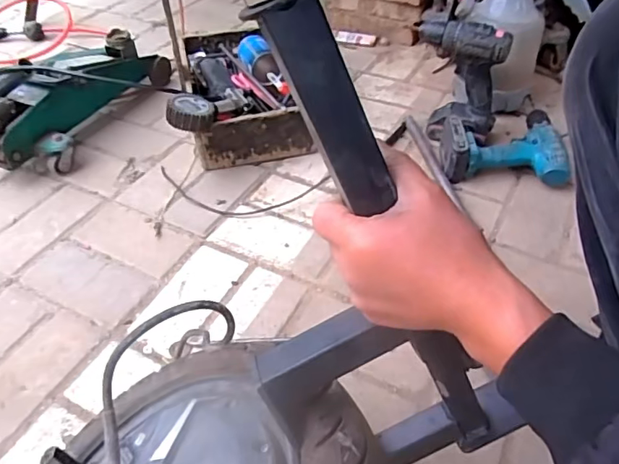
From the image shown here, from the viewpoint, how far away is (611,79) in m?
0.341

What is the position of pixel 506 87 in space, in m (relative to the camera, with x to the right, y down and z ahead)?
(0.387, -0.284, 1.026)

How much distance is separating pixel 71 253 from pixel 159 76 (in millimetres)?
502

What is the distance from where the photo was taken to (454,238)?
289 mm

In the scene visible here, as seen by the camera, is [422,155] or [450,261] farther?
[422,155]

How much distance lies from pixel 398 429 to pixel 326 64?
31.3cm

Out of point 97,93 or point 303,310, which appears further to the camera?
point 97,93

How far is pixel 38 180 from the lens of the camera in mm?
907

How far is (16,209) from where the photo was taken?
33.45 inches

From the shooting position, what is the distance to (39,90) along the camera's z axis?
89.8cm

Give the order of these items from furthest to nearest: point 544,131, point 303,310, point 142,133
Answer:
point 142,133, point 544,131, point 303,310

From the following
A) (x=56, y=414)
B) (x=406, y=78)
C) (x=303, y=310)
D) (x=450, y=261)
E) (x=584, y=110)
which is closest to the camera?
(x=450, y=261)

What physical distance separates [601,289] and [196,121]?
0.592 m

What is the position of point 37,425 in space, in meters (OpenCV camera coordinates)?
(-0.309, 0.220, 0.594)

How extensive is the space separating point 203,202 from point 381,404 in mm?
432

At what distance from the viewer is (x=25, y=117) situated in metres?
0.855

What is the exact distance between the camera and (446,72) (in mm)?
1141

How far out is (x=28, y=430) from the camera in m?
0.591

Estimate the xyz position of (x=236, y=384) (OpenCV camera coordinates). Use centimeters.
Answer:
(-6.6, 13.8, 47.1)

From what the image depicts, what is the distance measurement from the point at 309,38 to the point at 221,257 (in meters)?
0.549

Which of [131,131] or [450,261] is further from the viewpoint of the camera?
[131,131]

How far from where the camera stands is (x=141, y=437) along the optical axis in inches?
18.01

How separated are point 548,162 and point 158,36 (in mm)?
949
